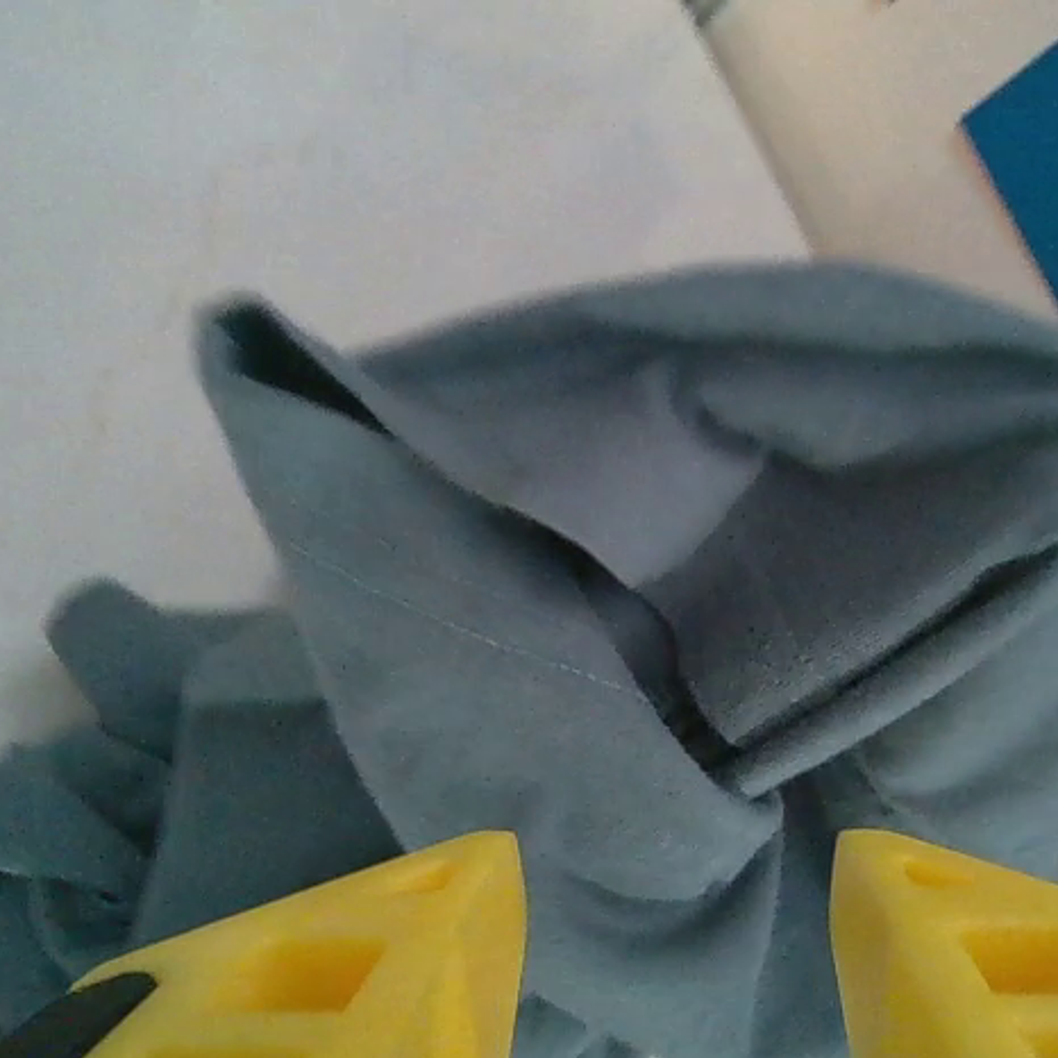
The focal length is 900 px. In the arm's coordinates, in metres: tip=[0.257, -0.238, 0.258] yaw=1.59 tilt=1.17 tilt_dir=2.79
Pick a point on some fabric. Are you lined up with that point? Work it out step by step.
Fabric: pixel (691, 573)
Going straight down, the gripper lands at: (129, 1036)
Gap right in the image ≈ 0.017 m
Gap up in the image ≈ 0.052 m
Image right, in the arm's axes = (cos(yaw), sin(yaw)) = (cos(1.59), sin(1.59)) = (-0.019, 1.000)
Image up, in the arm's axes = (-sin(yaw), cos(yaw)) = (-1.000, -0.019)
Move = gap right × image right + gap up × image up = 0.017 × (-0.019, 1.000) + 0.052 × (-1.000, -0.019) = (-0.052, 0.016) m
Goal = tip + move = (0.257, -0.238) + (-0.052, 0.016) = (0.205, -0.222) m
Distance to move = √((-0.052)² + 0.016²) = 0.054 m
Lined up (within 0.02 m)? 0.054 ≥ 0.02, so no
